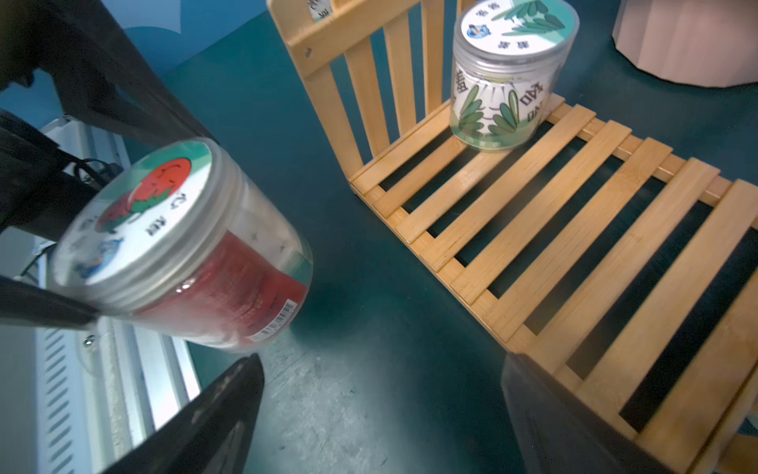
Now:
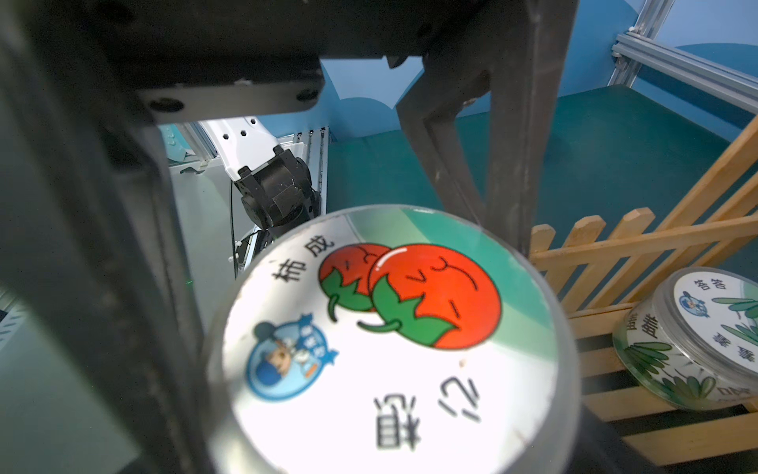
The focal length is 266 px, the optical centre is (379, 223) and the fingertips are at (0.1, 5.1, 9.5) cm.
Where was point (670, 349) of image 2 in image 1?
[478, 89]
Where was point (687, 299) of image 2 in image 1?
[472, 29]
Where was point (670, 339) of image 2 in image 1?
[473, 76]
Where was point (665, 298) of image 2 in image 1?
[458, 41]
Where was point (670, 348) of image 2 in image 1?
[477, 88]
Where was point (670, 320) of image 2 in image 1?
[467, 57]
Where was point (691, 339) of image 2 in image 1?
[483, 58]
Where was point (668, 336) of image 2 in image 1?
[471, 75]
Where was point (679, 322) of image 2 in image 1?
[471, 51]
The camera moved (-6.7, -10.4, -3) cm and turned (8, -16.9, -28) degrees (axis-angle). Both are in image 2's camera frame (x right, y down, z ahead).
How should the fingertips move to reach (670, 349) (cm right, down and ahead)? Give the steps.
Same point in image 1: (478, 89)
Lens distortion: small, but non-square pixels can throw off triangulation
Depth: about 21.4 cm
Right of the camera: about 23.5 cm
Down from the camera: about 9.6 cm
Offset = (right, down, depth) - fingertips = (23.5, 9.6, 21.4) - (0.1, 5.1, 9.5) = (23.4, 4.5, 11.9) cm
Would the fingertips close on that exact spot? no
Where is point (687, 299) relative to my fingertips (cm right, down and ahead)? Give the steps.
Same point in image 1: (472, 29)
Lens distortion: small, but non-square pixels can throw off triangulation
Depth: about 20.7 cm
Right of the camera: about 24.0 cm
Down from the camera: about 5.6 cm
Offset = (right, down, depth) - fingertips = (24.0, 5.6, 20.7) - (0.1, 5.1, 9.5) = (23.9, 0.5, 11.2) cm
Would the fingertips close on that exact spot? no
